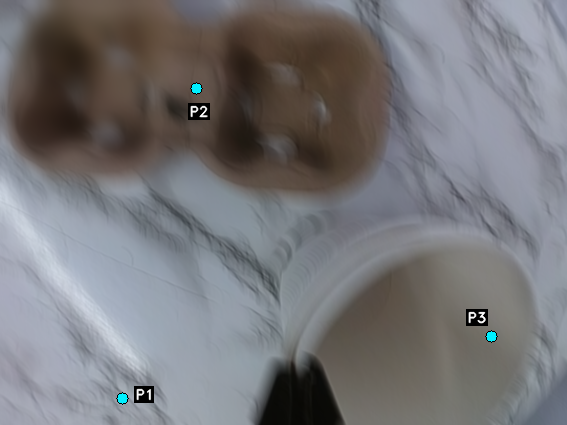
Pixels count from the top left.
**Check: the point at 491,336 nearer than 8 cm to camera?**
No

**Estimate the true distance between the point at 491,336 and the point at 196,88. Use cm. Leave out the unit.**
17.5

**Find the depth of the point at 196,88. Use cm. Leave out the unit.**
17.0

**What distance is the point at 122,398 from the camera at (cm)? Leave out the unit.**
22.3

